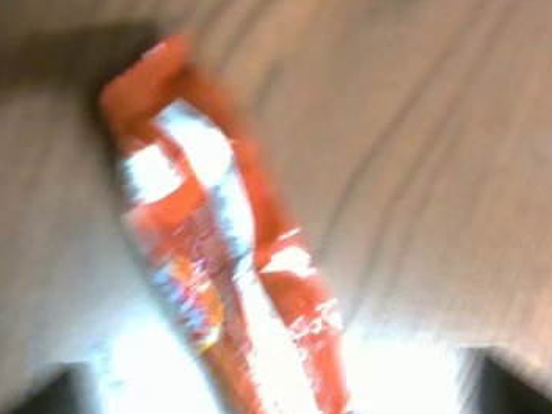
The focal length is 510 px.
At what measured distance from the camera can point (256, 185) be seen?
17.3 centimetres

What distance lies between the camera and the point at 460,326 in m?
0.266

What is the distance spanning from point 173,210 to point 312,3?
0.098 metres

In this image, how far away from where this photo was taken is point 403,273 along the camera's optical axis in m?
0.240

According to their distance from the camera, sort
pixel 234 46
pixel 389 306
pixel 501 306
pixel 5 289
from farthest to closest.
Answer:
pixel 501 306 > pixel 389 306 > pixel 234 46 > pixel 5 289

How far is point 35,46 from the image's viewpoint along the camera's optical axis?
149 mm

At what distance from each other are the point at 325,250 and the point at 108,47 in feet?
0.374

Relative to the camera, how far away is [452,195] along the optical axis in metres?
0.252

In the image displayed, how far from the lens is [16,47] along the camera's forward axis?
146mm

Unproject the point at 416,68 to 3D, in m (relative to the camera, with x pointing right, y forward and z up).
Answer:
(0.063, 0.230, 0.062)

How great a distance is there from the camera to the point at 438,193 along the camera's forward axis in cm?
24.6

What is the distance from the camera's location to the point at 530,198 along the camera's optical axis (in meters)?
0.287

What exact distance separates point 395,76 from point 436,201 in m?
0.064

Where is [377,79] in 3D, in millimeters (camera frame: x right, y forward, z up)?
(43, 218, 54)

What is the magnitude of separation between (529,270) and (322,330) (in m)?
0.164

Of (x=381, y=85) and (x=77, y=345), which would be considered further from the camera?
(x=381, y=85)

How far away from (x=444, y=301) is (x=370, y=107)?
0.354 feet

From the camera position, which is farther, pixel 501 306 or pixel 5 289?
pixel 501 306

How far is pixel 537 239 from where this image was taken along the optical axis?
11.60 inches

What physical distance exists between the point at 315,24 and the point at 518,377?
156mm

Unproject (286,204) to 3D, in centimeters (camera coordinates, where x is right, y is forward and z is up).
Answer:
(0.4, 20.1, 0.1)

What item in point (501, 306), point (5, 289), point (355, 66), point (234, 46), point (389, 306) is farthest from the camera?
point (501, 306)

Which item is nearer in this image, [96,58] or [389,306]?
[96,58]
